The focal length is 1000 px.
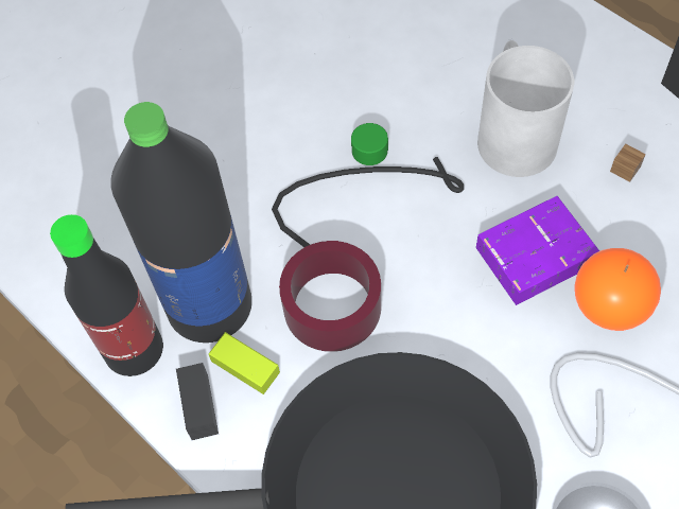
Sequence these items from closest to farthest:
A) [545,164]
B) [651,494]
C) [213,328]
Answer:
[651,494] < [213,328] < [545,164]

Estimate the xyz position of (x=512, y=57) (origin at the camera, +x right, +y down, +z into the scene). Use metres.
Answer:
(0.178, -0.202, 1.027)

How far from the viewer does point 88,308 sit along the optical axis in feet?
2.80

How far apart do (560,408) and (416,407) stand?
13.5 centimetres

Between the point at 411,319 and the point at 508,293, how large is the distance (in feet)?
0.33

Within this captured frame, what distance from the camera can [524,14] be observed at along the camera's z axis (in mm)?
1183

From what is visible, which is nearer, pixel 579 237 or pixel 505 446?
pixel 505 446

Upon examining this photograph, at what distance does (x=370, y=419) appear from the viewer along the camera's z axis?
37.12 inches

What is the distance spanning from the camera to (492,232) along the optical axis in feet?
3.30

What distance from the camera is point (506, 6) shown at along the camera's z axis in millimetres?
1190

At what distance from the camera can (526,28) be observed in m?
1.17

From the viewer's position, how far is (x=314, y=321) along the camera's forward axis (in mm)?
946

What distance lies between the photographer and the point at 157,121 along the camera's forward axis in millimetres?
741

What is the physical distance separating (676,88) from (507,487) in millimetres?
421

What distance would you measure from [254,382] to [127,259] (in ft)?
0.68

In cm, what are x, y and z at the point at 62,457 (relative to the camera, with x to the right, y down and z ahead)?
(-46.9, 34.4, 168.8)

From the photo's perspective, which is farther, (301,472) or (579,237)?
(579,237)
